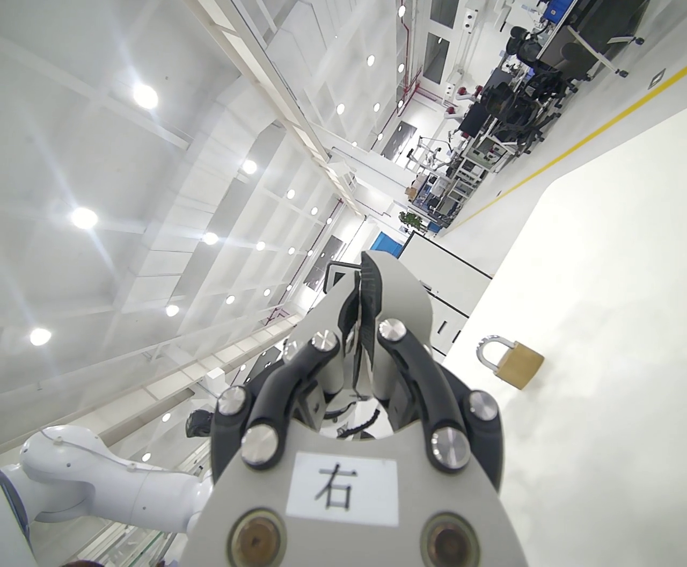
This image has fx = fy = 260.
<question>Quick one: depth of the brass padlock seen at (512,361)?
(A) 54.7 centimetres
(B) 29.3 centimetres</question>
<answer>(B) 29.3 centimetres</answer>
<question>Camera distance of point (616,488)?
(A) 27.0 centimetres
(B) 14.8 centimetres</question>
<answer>(B) 14.8 centimetres</answer>
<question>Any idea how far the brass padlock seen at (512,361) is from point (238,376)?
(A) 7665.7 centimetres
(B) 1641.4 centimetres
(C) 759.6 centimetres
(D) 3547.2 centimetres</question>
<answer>(C) 759.6 centimetres</answer>
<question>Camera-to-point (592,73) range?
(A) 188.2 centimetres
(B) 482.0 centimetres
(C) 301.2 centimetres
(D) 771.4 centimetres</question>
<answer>(C) 301.2 centimetres</answer>
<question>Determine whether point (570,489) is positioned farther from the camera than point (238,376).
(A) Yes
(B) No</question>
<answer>(B) No</answer>
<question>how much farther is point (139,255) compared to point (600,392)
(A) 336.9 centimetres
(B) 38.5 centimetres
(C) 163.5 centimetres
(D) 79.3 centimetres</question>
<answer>(A) 336.9 centimetres</answer>
